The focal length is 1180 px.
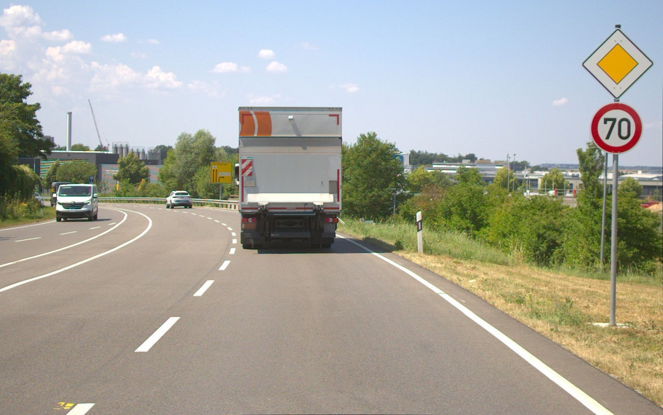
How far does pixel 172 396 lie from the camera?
8.57 m

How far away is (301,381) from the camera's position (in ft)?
30.4

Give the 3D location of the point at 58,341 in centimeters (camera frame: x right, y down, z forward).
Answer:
(-270, 137, 1180)

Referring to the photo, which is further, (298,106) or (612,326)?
(298,106)

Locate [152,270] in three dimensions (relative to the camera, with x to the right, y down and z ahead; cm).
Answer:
(-327, 123, 2187)

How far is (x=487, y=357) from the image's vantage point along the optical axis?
1054 centimetres

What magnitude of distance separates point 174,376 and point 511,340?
3734 millimetres

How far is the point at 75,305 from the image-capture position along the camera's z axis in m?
15.4

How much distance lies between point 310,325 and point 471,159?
61874mm

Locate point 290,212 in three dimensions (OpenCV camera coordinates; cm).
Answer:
(-107, 25, 3237)

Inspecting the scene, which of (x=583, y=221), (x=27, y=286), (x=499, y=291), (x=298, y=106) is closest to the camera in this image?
(x=499, y=291)

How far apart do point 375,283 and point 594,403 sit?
34.5 feet

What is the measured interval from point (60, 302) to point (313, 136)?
525 inches

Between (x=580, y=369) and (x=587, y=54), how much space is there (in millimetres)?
4901

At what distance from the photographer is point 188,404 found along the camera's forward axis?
816 cm

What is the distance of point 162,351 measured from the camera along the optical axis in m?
11.0

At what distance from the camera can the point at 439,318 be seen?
44.8ft

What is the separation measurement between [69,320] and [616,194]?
3369cm

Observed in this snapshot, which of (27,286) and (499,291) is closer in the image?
(499,291)

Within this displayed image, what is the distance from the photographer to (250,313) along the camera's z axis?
14.5 meters

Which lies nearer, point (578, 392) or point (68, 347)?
point (578, 392)

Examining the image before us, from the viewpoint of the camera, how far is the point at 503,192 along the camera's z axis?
6768 centimetres

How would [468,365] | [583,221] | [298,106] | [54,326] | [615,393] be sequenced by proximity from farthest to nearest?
[583,221]
[298,106]
[54,326]
[468,365]
[615,393]
